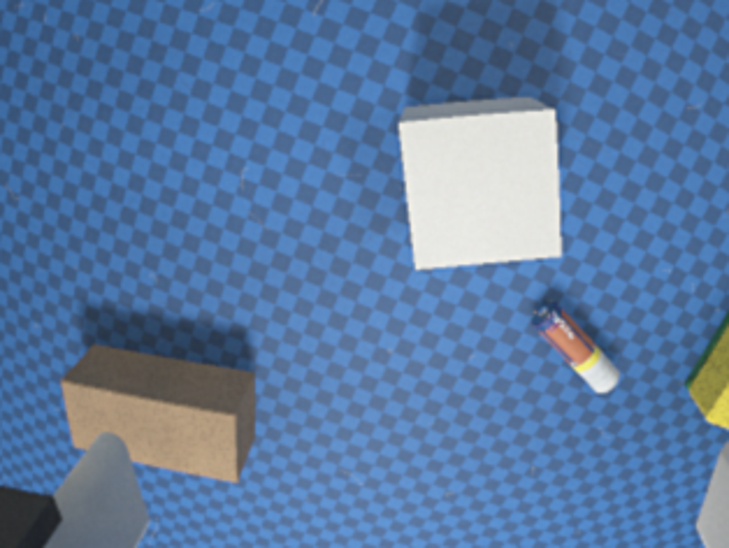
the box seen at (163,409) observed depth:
25 cm.
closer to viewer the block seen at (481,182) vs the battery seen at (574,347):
The block.
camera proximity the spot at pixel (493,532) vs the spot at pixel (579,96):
The spot at pixel (579,96).
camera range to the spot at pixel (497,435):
29 cm.
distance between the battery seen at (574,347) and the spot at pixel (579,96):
11 cm.
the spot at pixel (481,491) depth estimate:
30 cm.
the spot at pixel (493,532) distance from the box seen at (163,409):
19 cm.
